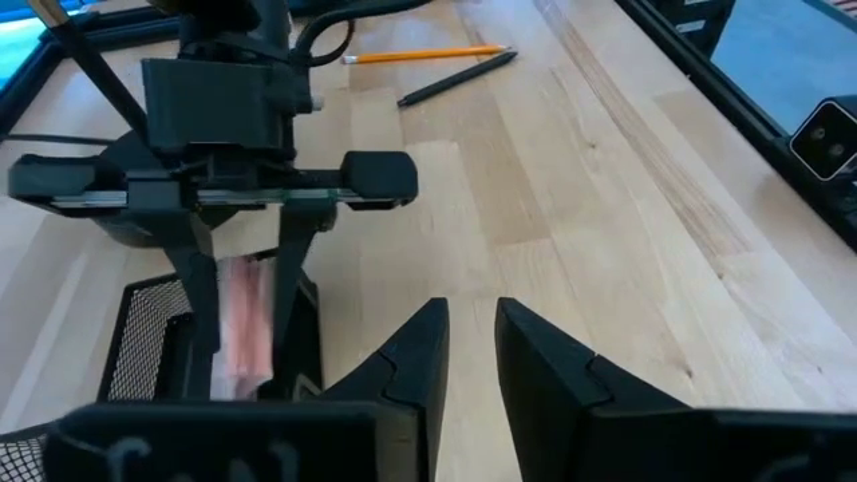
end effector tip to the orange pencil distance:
0.431 m
